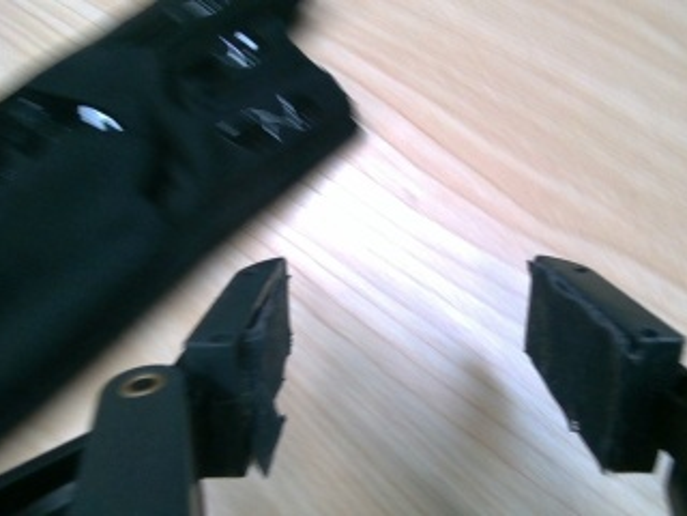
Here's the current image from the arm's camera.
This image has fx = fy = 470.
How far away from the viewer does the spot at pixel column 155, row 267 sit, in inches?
5.1in

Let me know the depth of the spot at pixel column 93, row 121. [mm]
144mm

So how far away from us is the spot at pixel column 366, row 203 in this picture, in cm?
14.6cm

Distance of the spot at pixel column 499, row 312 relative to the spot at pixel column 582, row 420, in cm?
5.3cm

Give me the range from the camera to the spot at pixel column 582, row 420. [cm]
7.5cm

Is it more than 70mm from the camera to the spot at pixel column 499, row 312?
Yes

